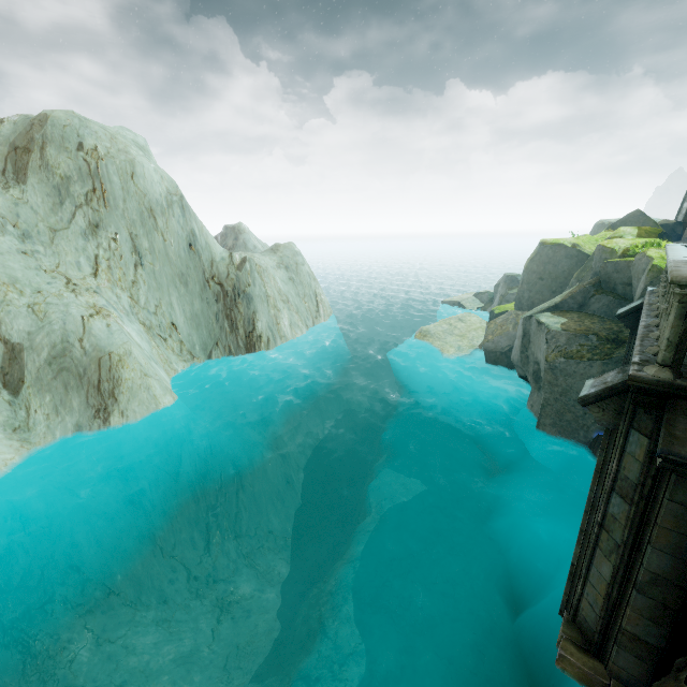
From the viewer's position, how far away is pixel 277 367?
2334 cm

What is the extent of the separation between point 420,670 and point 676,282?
1106 centimetres

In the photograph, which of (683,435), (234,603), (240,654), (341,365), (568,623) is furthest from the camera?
(341,365)

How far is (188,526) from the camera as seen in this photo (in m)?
15.8

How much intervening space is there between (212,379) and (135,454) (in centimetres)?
727

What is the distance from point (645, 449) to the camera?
4875mm

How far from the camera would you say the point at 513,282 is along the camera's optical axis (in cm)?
3075

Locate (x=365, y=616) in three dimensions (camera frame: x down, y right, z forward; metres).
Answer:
(8.46, 0.68, 10.63)

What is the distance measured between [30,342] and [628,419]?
1883 cm

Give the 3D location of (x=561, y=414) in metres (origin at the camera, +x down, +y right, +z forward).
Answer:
(2.63, 8.06, 12.67)

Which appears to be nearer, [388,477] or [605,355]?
[605,355]

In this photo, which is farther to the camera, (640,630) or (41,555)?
(41,555)

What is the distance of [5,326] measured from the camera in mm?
13531

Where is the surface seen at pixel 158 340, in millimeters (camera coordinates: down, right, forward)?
(-150, -10352, 19203)

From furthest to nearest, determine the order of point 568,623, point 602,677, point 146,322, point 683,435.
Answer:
point 146,322 → point 568,623 → point 602,677 → point 683,435

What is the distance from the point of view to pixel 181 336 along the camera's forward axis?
20.5 m

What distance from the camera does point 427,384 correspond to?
69.7ft

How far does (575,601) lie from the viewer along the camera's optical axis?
6359mm

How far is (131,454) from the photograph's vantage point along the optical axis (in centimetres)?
1430

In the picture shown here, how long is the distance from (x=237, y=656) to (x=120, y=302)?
53.8 ft

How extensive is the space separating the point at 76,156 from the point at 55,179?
171cm

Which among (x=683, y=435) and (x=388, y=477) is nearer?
(x=683, y=435)

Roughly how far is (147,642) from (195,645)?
1758 millimetres
